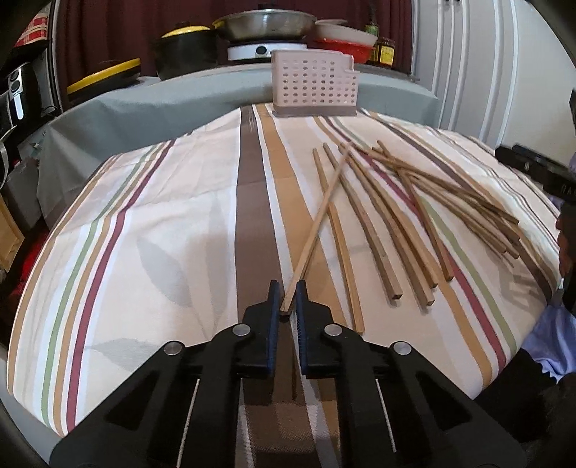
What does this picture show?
It shows a black gripper reaching over a striped tablecloth where several long, thin sticks or utensils are spread out.
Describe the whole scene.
A table covered with a striped cloth holds a group of long, thin sticks or utensils, with a white perforated container at the far end. Black gripper fingers reach in from the bottom, near one of the sticks. Behind the table are bowls and other kitchen items on a grey-covered surface, with chairs nearby.
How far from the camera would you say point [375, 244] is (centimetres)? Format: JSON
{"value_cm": 15.9}
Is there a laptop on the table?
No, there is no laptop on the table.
